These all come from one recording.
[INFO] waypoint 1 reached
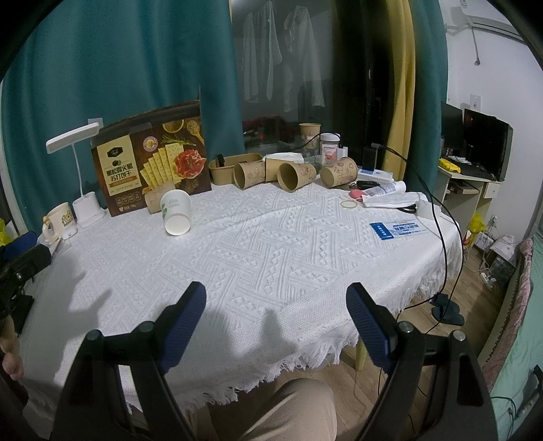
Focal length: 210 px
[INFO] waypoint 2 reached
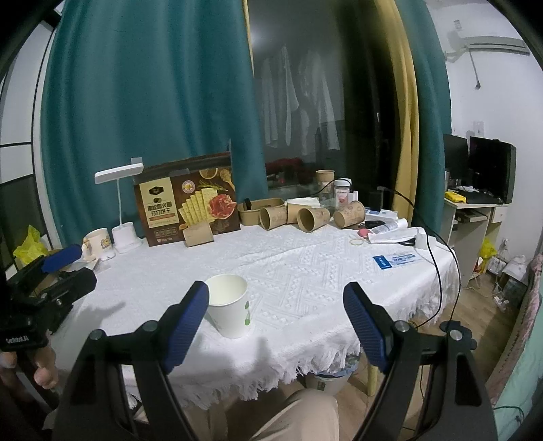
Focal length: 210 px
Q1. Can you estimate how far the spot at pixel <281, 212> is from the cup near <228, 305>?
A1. 44.4 cm

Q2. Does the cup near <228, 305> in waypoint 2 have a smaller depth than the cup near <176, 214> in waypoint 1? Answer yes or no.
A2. yes

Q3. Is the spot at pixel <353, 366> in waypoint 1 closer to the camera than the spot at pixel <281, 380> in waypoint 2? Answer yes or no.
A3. no

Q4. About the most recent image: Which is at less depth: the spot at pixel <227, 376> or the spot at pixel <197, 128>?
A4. the spot at pixel <227, 376>

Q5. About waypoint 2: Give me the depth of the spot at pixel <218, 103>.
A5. 61.3 cm

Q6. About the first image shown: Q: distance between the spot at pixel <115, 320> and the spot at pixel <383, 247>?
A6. 43.9 cm

